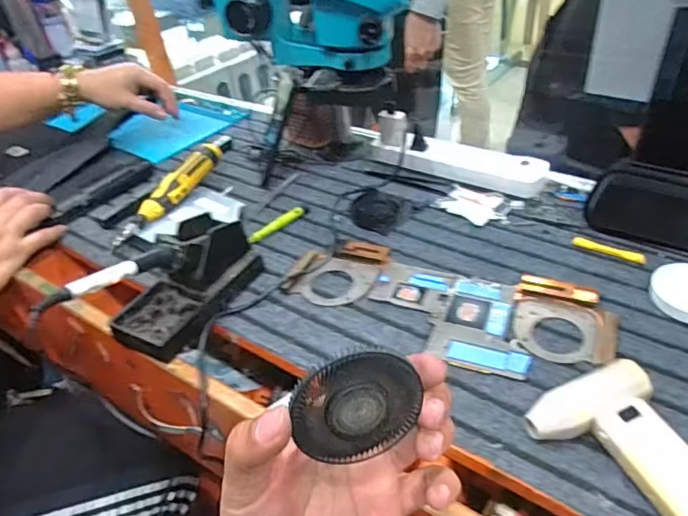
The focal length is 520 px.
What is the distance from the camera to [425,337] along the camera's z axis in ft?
1.69

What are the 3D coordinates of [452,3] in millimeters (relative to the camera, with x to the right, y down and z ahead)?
(381, -889, 1784)

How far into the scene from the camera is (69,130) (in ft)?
3.07

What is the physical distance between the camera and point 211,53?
57.80 inches

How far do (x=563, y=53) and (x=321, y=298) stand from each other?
62.8 cm

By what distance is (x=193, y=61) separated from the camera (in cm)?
141.9

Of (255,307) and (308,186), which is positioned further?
(308,186)

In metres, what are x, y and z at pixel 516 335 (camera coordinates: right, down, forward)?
(0.171, 0.077, 0.500)

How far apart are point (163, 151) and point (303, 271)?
0.49 m

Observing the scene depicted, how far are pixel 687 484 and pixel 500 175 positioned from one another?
1.501 ft

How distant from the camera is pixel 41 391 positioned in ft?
2.72

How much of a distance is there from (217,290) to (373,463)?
347 millimetres

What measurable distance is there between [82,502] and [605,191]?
2.475ft

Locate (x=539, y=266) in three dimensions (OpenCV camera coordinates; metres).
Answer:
(0.224, 0.010, 0.579)

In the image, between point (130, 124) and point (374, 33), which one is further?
point (130, 124)

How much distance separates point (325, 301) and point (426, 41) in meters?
0.85

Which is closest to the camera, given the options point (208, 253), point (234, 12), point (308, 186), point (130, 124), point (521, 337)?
point (521, 337)

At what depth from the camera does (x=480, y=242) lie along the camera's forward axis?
2.058ft

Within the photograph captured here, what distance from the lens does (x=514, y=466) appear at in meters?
0.40

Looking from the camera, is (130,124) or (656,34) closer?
(656,34)

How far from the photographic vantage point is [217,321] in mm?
564

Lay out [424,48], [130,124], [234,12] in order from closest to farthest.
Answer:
[234,12] < [130,124] < [424,48]

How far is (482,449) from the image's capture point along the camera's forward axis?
415 mm
